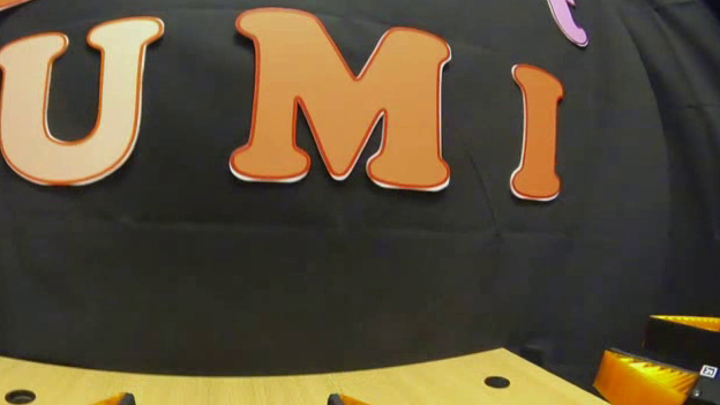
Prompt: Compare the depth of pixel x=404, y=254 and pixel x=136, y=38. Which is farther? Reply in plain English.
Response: Between pixel x=404, y=254 and pixel x=136, y=38, the greater distance from the camera belongs to pixel x=404, y=254.

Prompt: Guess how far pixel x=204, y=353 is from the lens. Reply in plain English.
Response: Seen from the camera, pixel x=204, y=353 lies at a depth of 54.7 centimeters.

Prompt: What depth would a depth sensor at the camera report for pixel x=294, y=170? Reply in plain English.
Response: In this image, the depth of pixel x=294, y=170 is roughly 56.5 centimeters.

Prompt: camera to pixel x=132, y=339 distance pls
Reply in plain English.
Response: The distance from the camera to pixel x=132, y=339 is 50.4 centimeters.

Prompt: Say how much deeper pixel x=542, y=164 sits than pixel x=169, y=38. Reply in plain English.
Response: Seen from the camera, pixel x=542, y=164 lies further off than pixel x=169, y=38 by about 16.0 centimeters.

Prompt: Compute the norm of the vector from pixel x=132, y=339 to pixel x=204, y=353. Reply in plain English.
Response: In the real scene, pixel x=132, y=339 and pixel x=204, y=353 are separated by 13.5 centimeters, point to point.

